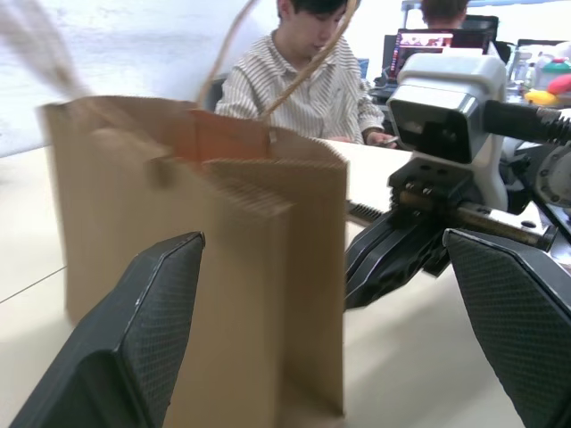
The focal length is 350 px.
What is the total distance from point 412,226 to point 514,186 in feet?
0.292

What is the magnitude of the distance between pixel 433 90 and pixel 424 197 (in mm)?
58

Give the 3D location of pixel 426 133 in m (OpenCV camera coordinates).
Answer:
(0.075, -0.043, 0.184)

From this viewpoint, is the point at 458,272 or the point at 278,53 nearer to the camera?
the point at 458,272

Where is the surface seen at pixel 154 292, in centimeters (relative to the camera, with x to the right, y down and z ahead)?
(-2.5, 1.5, 6.7)

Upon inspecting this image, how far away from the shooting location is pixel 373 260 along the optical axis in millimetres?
176

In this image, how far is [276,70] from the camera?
0.933 metres

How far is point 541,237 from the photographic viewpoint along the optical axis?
0.547 feet

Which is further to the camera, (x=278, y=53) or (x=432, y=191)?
(x=278, y=53)

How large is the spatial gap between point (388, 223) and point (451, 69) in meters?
0.085

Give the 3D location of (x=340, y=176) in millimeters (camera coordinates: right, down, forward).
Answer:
(20, -14, 127)

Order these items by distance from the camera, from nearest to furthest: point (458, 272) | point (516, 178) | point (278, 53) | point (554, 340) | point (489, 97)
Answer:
point (554, 340) → point (458, 272) → point (489, 97) → point (516, 178) → point (278, 53)

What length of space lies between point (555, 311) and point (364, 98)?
3.451 ft

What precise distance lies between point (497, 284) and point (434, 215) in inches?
5.05

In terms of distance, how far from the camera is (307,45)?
0.920 meters

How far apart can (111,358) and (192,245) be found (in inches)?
1.56

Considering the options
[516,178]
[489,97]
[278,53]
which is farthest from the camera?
[278,53]

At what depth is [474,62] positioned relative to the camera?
0.543ft

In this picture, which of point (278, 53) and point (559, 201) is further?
point (278, 53)

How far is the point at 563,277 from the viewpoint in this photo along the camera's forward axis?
6.7 cm

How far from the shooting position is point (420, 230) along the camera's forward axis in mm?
194

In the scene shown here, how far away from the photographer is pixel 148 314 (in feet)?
0.211

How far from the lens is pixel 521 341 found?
69mm
